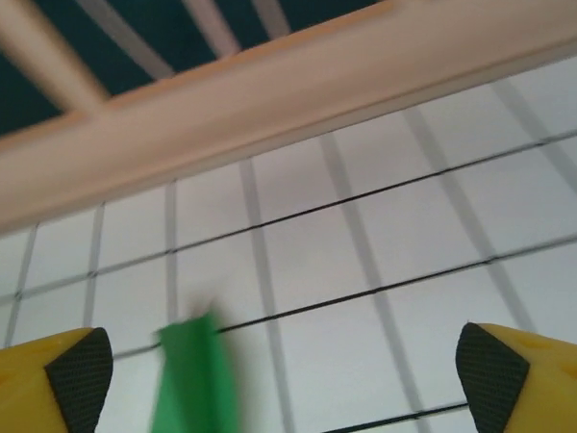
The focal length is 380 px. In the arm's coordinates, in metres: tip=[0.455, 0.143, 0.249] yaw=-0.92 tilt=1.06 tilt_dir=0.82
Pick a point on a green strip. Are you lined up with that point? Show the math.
Green strip: pixel (197, 380)
Going straight down, the gripper lands at: (372, 415)
Offset right in the image ≈ -0.145 m
Offset up in the image ≈ 0.030 m
Image right, in the arm's axes = (cos(yaw), sin(yaw)) = (cos(-0.92), sin(-0.92)) = (0.606, -0.796)
Image up, in the arm's axes = (-sin(yaw), cos(yaw)) = (0.796, 0.606)
Move = offset right * image right + offset up * image up = -0.145 * (0.606, -0.796) + 0.030 * (0.796, 0.606) = (-0.064, 0.134) m
New position = tip + move = (0.455, 0.143) + (-0.064, 0.134) = (0.391, 0.277) m
Length of the move = sqrt((-0.064)^2 + 0.134^2) = 0.148 m
Lined up (within 0.02 m)? 0.148 >= 0.02, so no
